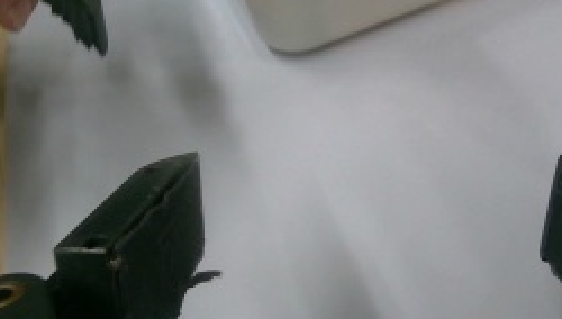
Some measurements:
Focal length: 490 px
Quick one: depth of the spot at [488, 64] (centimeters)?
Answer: It's roughly 21.8 centimeters from the lens.
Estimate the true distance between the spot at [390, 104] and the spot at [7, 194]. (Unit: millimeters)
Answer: Approximately 174 millimeters.
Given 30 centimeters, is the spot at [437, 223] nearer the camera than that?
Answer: Yep.
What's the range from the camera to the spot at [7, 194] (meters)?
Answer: About 0.227 meters.
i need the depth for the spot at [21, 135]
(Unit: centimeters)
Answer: That's 25.0 centimeters.
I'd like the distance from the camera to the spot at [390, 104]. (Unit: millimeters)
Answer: Somewhere near 214 millimeters.
